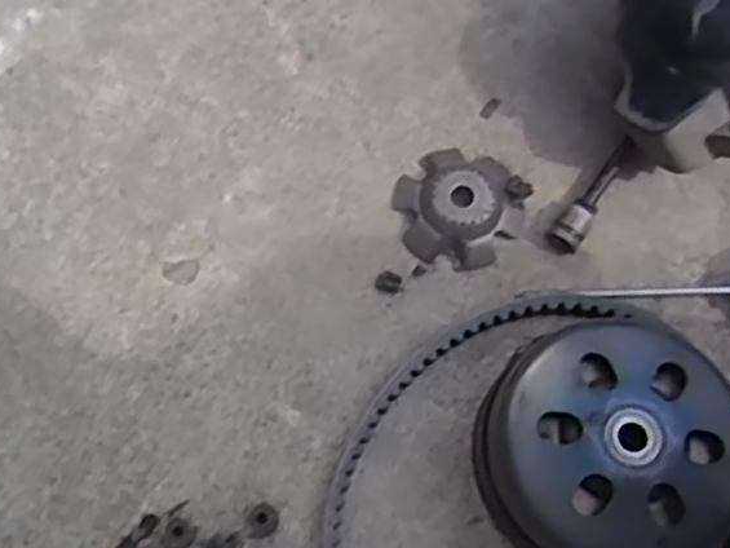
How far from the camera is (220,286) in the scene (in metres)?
0.572

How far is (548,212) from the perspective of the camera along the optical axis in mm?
594

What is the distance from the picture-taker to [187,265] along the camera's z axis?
575 millimetres

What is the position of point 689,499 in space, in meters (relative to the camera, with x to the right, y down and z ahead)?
(0.166, 0.115, 0.472)

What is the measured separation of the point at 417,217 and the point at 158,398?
0.197 metres

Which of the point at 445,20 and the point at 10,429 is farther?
the point at 445,20

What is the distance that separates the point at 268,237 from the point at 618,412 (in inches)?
9.47

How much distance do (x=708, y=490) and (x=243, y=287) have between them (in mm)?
290

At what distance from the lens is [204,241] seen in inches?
22.84

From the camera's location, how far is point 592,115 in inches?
24.18

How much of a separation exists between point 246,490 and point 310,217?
0.176m

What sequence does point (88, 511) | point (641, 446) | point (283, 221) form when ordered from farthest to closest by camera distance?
point (283, 221) → point (88, 511) → point (641, 446)

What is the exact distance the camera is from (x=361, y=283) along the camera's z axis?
0.577 metres

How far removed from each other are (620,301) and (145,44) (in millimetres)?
359

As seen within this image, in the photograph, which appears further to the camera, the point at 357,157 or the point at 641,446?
the point at 357,157

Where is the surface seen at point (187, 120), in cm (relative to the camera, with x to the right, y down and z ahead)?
(-11.8, -10.2, 60.3)

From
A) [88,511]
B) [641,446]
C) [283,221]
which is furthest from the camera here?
[283,221]

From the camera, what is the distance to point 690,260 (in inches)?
23.01

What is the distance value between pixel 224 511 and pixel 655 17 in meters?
0.376

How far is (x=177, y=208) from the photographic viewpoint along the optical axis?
584 mm

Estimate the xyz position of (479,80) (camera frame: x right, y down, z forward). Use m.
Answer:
(0.078, -0.131, 0.618)

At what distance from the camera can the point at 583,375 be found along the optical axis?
492mm

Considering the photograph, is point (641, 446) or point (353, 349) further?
point (353, 349)
